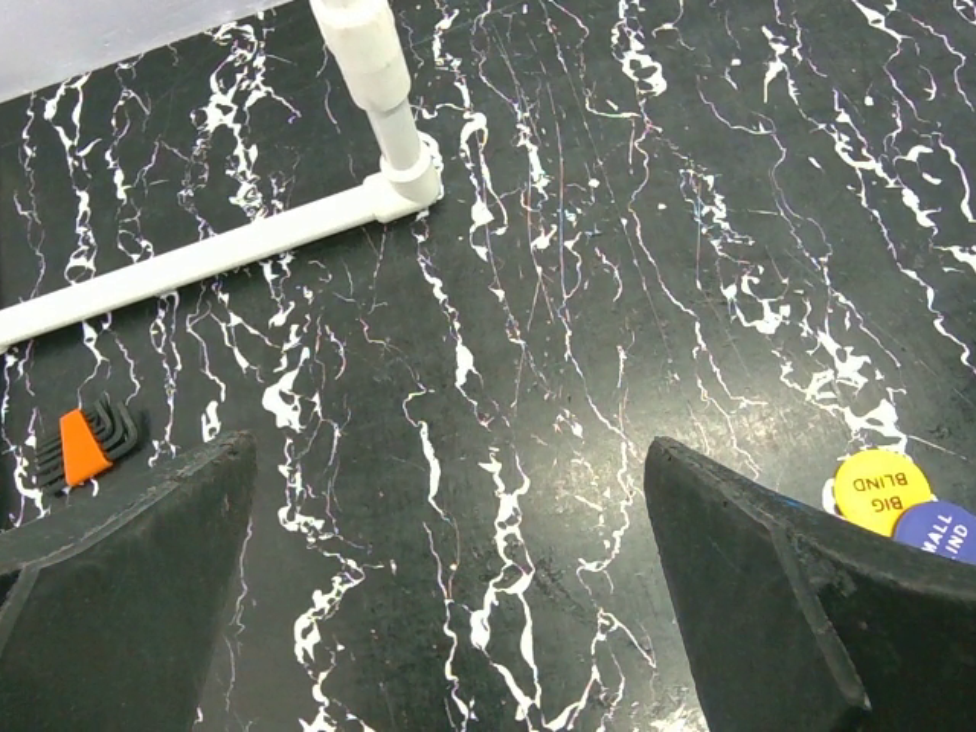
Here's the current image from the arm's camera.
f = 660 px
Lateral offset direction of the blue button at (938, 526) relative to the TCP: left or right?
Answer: right
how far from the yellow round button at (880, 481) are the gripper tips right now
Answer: 32.5 centimeters
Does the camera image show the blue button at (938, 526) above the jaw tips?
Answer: no
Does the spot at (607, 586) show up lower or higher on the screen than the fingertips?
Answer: lower
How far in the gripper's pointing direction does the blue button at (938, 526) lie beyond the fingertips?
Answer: 7.9 centimeters
